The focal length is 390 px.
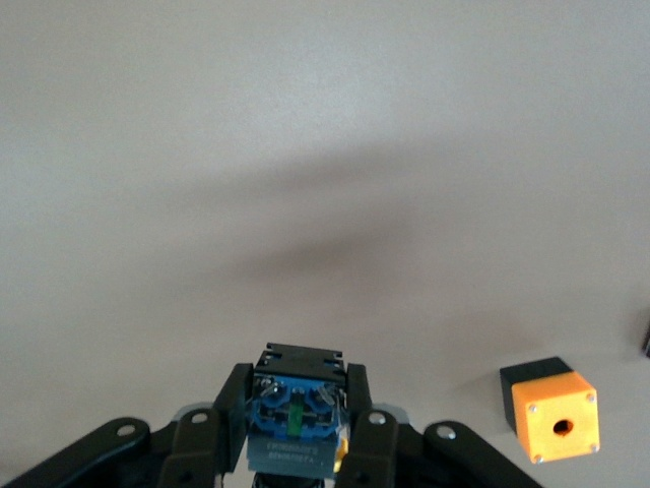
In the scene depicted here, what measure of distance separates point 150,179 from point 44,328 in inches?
8.47

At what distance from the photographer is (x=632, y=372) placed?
0.458 m

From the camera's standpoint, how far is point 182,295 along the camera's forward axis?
42.4 cm

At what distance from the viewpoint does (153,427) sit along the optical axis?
0.470 metres

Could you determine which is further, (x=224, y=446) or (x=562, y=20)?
(x=562, y=20)

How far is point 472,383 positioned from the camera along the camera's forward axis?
0.459 metres

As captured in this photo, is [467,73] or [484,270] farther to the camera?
[484,270]

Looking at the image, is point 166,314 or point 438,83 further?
point 166,314

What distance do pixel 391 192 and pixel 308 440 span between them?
29.3cm

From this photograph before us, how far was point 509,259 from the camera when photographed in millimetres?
417

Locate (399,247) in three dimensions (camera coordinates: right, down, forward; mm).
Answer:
(75, 2, 412)

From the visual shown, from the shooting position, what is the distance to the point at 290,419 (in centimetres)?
14.1

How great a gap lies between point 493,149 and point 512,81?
0.064 m

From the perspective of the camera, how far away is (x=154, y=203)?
396mm

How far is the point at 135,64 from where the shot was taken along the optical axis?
36.1 centimetres

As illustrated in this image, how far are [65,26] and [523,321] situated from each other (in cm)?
54.3

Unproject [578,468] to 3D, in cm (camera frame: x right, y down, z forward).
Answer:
(32.0, 28.4, 49.6)

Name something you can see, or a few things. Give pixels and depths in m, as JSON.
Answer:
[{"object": "button", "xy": [557, 419], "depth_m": 0.404}]
